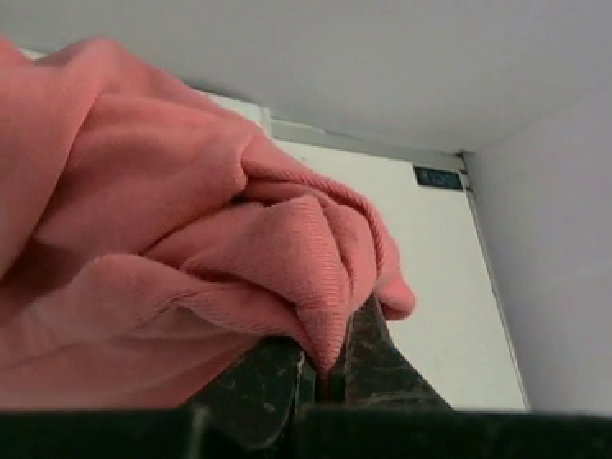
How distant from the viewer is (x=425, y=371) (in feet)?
2.608

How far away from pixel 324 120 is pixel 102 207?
727 millimetres

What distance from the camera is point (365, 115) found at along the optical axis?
2.826 ft

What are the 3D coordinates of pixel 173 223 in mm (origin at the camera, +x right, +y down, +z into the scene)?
(-28, -1, 141)

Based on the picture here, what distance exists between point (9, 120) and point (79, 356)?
0.180 feet

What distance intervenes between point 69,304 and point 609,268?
87.2cm

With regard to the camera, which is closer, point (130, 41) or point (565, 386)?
point (130, 41)

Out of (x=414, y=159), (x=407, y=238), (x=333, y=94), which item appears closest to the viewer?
(x=333, y=94)

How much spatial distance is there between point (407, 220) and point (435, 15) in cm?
29.9

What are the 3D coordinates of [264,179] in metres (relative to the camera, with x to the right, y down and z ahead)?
(-0.009, -0.011, 0.143)

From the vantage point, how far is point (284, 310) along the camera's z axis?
11.4cm

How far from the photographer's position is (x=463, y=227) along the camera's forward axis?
954 mm

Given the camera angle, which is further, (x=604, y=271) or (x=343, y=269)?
(x=604, y=271)

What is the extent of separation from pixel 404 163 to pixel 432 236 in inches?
4.47

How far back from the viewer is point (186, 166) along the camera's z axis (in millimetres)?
146

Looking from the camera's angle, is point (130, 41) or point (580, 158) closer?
point (130, 41)

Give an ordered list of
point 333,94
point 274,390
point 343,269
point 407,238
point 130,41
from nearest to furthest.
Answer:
point 274,390
point 343,269
point 130,41
point 333,94
point 407,238

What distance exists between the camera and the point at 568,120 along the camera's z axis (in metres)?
0.927

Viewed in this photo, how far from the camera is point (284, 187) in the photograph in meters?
0.141

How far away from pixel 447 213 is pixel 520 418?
0.927m

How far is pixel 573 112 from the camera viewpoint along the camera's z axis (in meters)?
0.920

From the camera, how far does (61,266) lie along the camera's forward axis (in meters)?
0.151

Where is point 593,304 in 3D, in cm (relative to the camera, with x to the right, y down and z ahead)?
(40.9, 10.6, 88.3)
